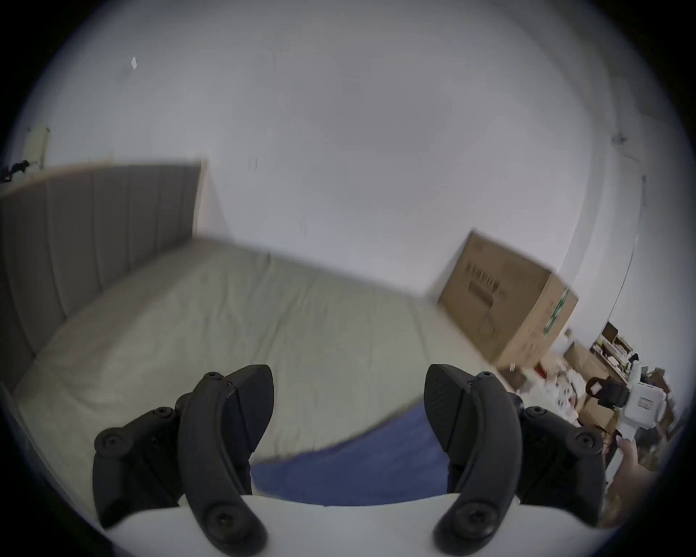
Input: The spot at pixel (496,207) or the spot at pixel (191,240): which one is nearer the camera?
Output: the spot at pixel (191,240)
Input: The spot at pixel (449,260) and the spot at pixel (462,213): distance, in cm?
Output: ~30.2 cm
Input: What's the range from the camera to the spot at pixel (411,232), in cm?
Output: ~107.6 cm
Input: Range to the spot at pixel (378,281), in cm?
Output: ~117.7 cm
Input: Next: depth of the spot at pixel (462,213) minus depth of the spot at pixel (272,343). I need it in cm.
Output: ~55.4 cm
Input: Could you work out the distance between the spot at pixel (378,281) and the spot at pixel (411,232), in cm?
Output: ~33.8 cm
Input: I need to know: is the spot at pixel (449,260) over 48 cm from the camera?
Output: yep
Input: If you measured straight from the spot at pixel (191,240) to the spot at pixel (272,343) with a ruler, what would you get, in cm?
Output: ~77.6 cm
